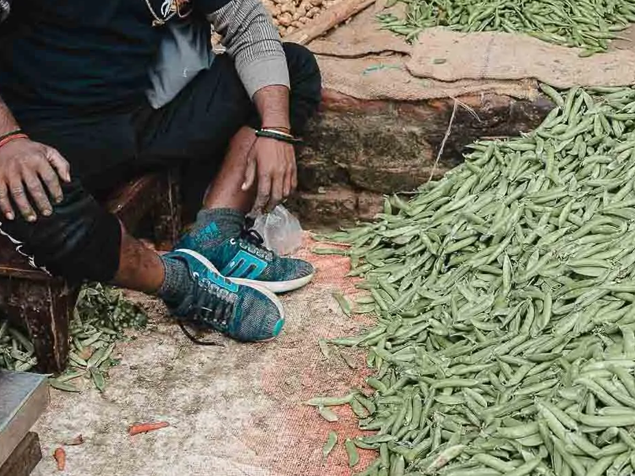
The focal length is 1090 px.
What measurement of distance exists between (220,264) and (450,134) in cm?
86

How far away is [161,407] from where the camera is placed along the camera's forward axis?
297cm

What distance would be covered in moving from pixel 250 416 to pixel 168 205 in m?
0.85

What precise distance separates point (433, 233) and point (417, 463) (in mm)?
964

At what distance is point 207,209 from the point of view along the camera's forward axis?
11.1 ft

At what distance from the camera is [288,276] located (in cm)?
340

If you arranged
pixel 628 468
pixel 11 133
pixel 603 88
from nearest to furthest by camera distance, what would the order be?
pixel 628 468
pixel 11 133
pixel 603 88

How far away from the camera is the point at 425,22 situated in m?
4.03

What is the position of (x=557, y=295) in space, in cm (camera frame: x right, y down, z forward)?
(64, 15, 286)

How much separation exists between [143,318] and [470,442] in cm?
117

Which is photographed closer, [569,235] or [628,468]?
[628,468]

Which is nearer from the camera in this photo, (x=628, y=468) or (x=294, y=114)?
(x=628, y=468)

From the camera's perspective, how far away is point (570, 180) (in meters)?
3.18

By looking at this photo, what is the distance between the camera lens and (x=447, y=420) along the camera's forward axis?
269 centimetres

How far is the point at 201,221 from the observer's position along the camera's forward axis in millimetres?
3347

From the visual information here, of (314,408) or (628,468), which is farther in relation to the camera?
(314,408)

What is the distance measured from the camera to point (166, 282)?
311 centimetres

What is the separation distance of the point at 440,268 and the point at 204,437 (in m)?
0.86

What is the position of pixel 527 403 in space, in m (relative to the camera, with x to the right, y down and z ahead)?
(0.50, 0.40, 2.57)

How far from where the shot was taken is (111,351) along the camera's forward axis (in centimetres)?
317

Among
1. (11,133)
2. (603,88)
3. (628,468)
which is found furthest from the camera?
(603,88)

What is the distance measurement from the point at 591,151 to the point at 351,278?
33.9 inches

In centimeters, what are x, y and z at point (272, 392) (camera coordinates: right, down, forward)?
(-12, 42, 302)
